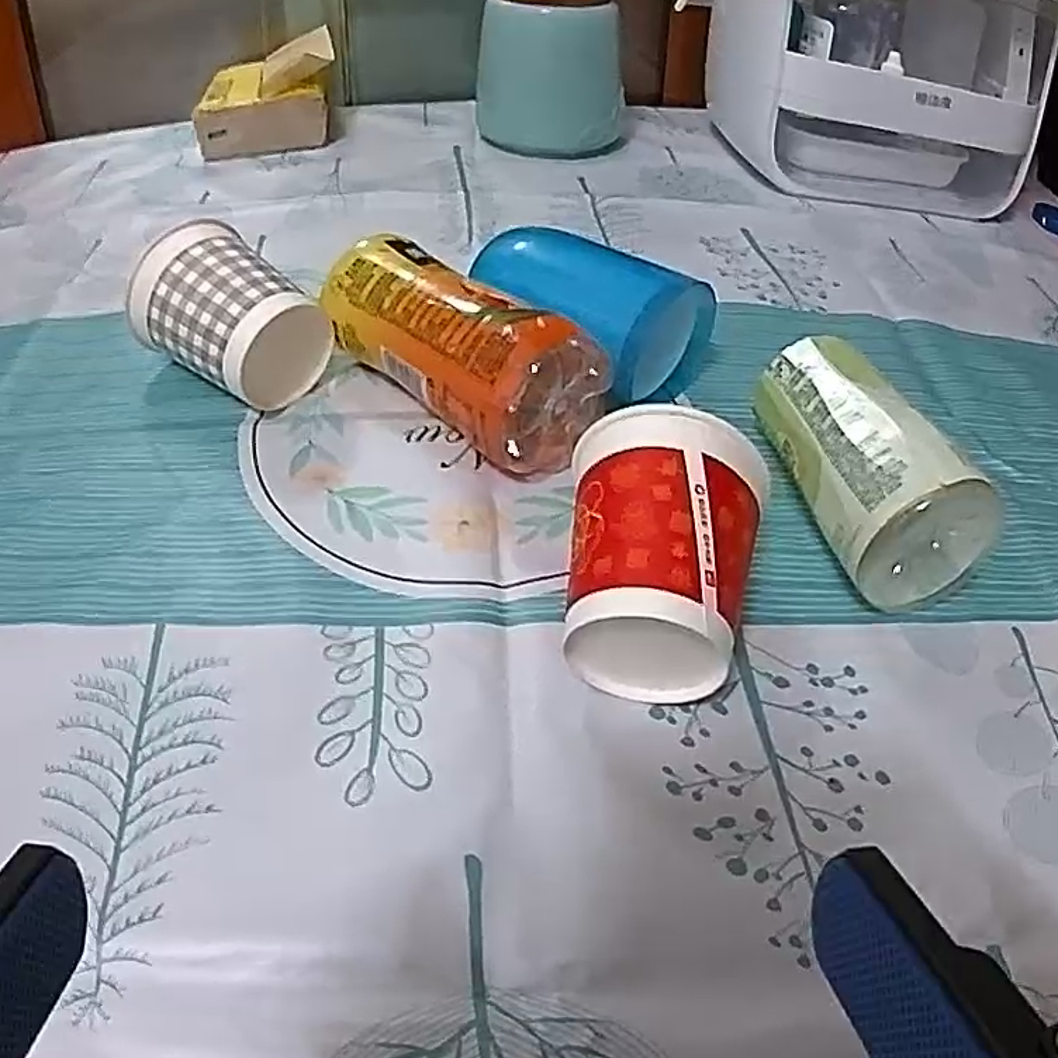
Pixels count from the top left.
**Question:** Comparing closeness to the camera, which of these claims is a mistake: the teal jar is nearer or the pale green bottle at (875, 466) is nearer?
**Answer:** the teal jar is nearer

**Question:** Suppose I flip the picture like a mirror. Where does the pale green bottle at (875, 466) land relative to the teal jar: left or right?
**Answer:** left

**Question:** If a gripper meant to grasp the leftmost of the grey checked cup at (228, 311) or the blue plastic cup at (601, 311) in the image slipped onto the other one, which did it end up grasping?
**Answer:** the blue plastic cup

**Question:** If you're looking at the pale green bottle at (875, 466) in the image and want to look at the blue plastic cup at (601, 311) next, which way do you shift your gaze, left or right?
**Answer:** left

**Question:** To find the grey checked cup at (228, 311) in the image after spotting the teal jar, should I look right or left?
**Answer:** left

